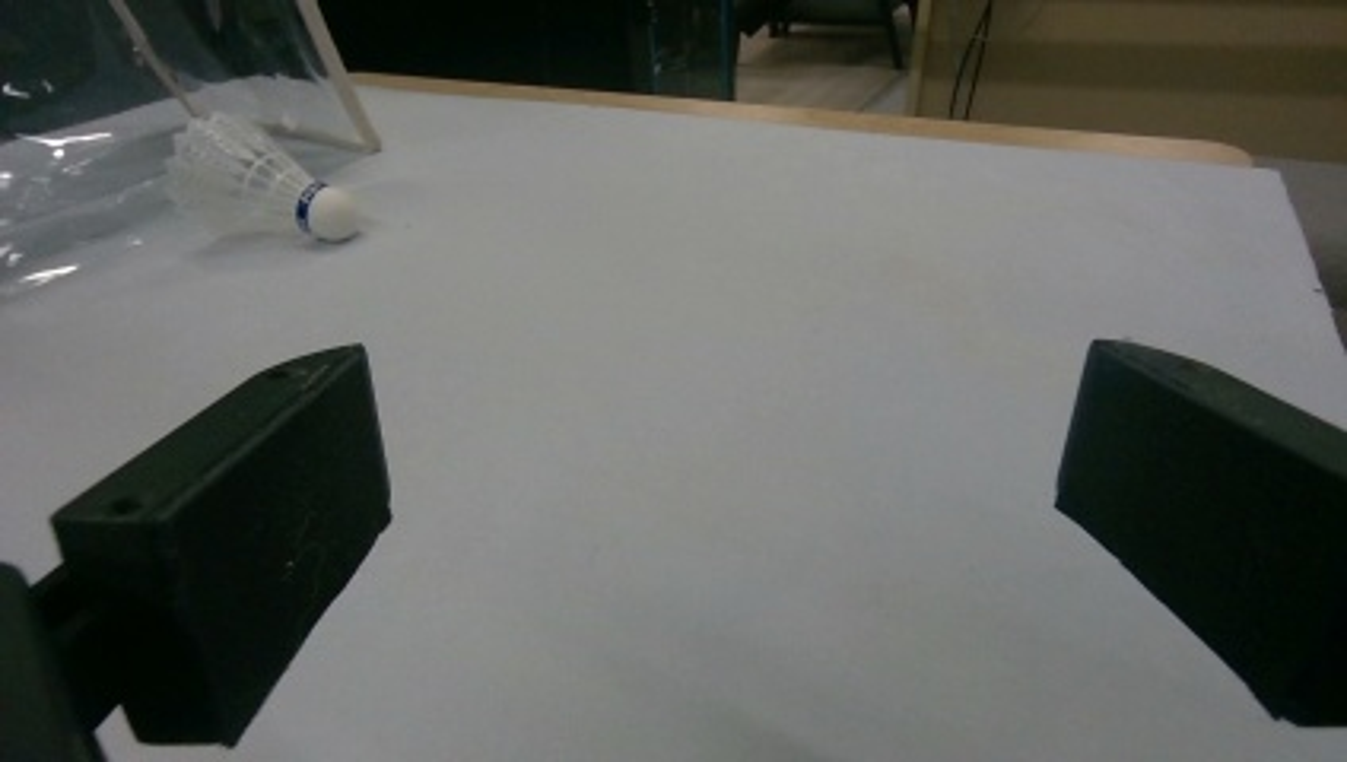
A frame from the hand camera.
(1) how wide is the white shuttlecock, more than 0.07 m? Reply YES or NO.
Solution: NO.
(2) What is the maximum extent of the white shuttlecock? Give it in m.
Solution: ~0.09 m.
